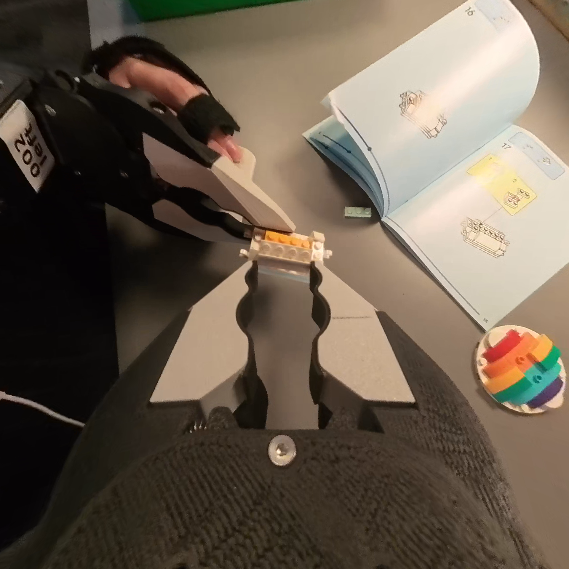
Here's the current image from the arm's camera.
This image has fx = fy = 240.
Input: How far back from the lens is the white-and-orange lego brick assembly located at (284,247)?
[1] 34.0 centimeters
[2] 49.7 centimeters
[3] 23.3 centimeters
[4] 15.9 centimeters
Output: 4
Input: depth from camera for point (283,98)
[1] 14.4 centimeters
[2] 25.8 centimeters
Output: 2
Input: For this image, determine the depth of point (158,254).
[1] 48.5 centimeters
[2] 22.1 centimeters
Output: 2
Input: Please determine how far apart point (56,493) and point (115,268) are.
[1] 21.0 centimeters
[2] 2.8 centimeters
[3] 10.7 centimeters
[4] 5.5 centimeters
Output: 1
